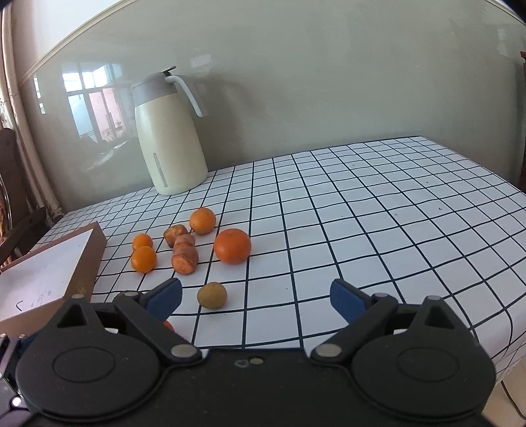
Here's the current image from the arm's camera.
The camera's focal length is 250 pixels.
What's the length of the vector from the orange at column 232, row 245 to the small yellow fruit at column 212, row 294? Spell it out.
Six centimetres.

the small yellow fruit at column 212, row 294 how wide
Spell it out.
Three centimetres.

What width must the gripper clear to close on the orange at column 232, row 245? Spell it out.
Four centimetres.

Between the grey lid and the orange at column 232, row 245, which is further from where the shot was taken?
The grey lid.

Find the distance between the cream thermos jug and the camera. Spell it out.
Forty-six centimetres.

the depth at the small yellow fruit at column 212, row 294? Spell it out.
Twenty-one centimetres.

